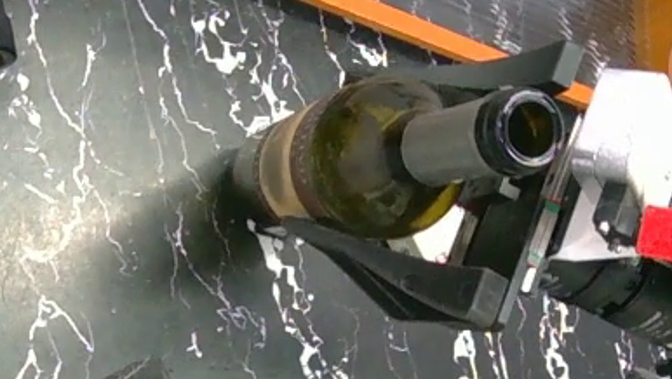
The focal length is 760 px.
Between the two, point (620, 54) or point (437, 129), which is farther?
point (620, 54)

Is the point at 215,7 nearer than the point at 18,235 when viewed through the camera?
No

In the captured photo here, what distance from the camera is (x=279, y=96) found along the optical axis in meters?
0.56

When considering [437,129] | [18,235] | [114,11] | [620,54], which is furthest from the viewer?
[620,54]

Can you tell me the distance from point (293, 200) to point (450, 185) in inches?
3.47

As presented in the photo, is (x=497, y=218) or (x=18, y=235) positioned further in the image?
(x=18, y=235)

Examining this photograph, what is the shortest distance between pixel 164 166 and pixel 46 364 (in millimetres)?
142

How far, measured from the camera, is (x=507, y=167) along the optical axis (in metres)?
0.25

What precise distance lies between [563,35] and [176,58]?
408mm

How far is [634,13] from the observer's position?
82.8 cm

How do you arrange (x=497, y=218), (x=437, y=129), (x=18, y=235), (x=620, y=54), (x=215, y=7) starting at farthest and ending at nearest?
(x=620, y=54), (x=215, y=7), (x=18, y=235), (x=497, y=218), (x=437, y=129)

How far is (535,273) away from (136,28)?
32.2cm

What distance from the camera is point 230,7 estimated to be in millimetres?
551

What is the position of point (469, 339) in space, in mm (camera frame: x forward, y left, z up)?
(597, -109, -122)

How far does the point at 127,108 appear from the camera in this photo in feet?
1.61

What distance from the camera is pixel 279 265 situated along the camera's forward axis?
1.713 ft

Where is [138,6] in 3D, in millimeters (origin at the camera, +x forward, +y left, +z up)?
(514, 125, 116)

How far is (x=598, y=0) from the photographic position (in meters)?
0.80

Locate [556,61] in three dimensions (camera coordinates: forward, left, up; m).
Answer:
(0.319, -0.094, 0.053)

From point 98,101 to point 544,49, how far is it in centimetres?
28.0

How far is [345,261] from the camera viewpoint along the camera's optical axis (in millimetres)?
368

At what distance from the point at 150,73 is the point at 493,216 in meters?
0.27

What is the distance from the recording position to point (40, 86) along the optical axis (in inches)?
18.38
